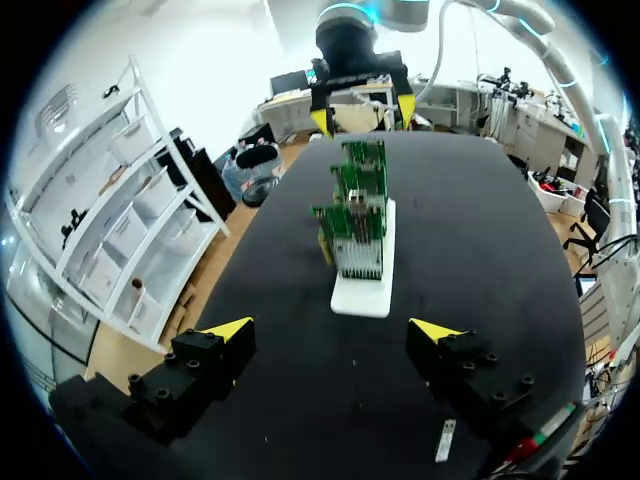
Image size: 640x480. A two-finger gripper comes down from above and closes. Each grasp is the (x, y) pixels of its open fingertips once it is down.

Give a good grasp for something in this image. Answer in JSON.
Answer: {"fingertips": [[303, 221], [395, 220]]}

